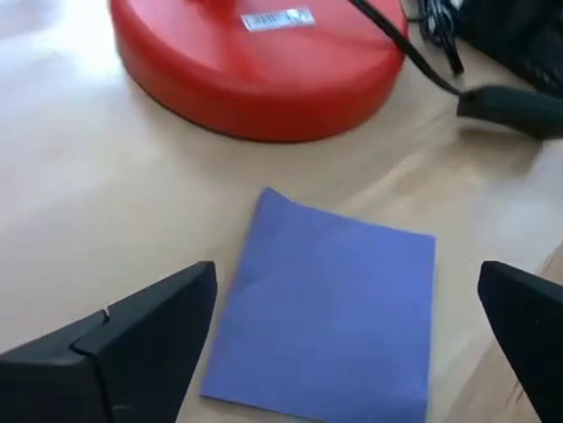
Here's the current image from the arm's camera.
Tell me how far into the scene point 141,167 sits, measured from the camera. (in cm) 16.0
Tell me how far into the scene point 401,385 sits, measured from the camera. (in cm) 13.0
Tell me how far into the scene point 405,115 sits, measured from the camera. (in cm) 19.5
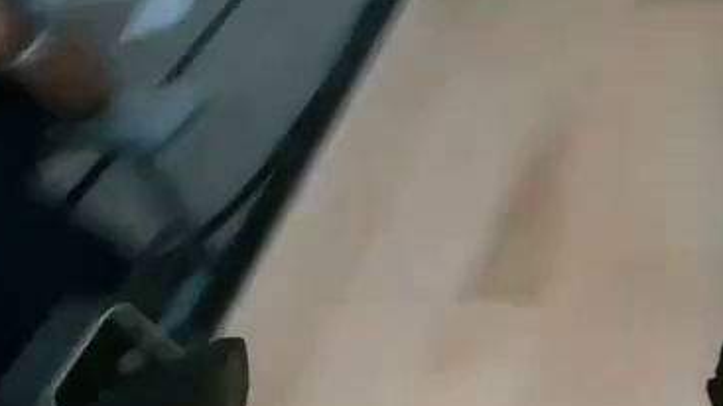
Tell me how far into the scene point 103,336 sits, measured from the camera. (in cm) 23.0
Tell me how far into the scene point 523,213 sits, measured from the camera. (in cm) 26.7
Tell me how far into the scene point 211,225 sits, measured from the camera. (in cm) 31.5
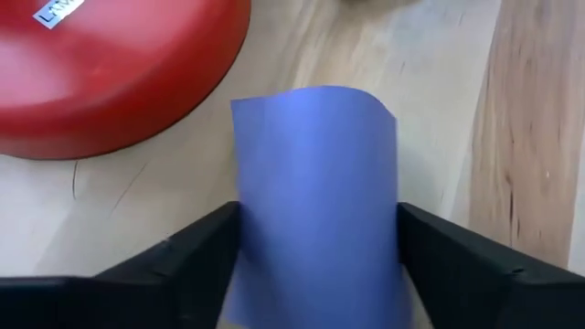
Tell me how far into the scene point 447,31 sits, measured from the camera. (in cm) 11.5
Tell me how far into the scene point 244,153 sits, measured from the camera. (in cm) 9.2
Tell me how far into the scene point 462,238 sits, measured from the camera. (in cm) 7.6
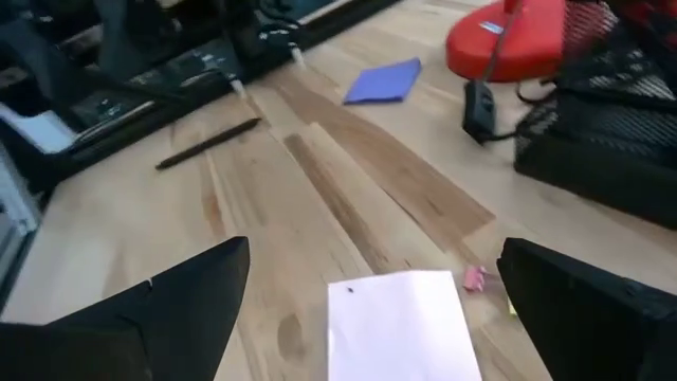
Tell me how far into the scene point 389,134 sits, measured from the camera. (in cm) 32.9
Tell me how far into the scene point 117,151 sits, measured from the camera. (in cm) 51.9
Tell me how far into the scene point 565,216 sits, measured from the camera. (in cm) 21.0
